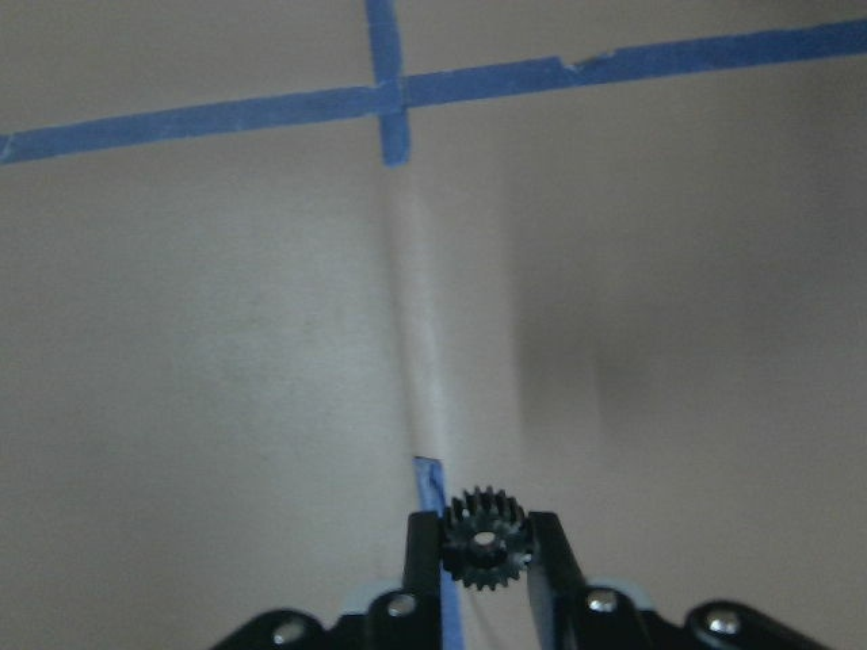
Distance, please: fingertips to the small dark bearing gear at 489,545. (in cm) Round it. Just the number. 2
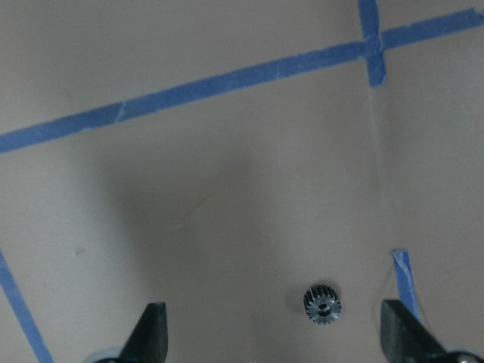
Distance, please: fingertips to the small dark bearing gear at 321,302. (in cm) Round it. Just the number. 7
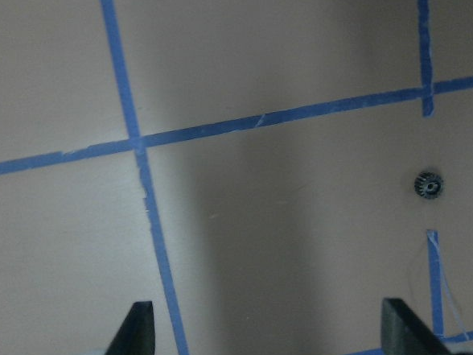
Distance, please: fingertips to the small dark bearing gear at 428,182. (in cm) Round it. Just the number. 21
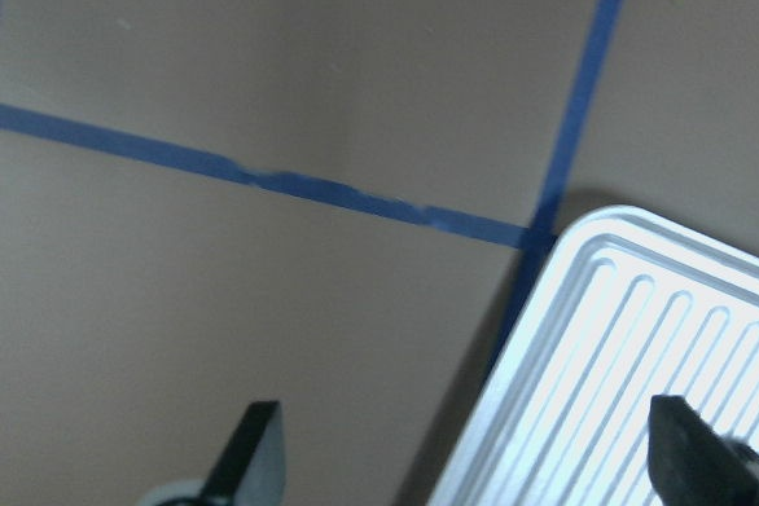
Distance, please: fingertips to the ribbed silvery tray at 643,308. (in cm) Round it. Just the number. 14
